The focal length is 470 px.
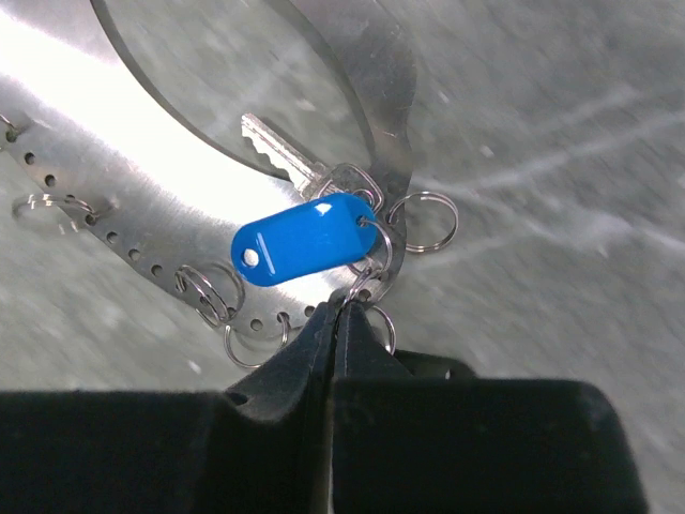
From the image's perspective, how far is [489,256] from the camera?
0.513ft

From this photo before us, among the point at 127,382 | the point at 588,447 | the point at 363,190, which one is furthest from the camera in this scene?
the point at 127,382

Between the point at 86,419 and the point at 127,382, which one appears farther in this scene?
the point at 127,382

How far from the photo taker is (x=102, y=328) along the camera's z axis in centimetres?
16.8

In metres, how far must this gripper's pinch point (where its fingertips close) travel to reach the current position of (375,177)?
0.045

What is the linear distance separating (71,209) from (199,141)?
5.1cm

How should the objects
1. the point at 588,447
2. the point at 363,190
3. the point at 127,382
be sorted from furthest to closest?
the point at 127,382, the point at 363,190, the point at 588,447

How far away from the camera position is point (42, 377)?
0.563ft

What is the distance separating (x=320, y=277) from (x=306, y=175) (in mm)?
34

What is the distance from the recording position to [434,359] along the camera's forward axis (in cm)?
16.1

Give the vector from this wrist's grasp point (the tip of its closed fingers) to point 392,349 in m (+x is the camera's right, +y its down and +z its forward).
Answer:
(0.017, 0.014, 0.011)

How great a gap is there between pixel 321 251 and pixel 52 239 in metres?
0.098

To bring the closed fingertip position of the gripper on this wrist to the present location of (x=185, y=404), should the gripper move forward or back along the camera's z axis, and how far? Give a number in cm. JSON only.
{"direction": "back", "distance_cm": 11.6}

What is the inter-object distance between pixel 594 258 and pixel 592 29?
75 millimetres

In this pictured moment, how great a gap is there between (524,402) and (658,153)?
0.510 ft

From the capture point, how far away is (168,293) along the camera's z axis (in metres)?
0.165

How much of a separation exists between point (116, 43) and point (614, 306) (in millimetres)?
190

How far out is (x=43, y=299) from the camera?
168 mm

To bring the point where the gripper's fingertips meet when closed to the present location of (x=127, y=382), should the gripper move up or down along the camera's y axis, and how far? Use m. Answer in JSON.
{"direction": "down", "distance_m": 0.027}

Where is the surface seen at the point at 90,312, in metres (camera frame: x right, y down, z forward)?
(-0.089, 0.019, 0.167)

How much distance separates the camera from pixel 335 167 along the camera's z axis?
154mm

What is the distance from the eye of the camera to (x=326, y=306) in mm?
138

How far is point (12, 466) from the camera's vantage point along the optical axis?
0.103 ft

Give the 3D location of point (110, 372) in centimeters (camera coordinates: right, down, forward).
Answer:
(-8.3, 4.1, 17.0)

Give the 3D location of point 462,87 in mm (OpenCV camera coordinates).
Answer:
(40, -56, 151)

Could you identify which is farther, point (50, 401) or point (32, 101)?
point (32, 101)

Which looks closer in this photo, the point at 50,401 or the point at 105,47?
the point at 50,401
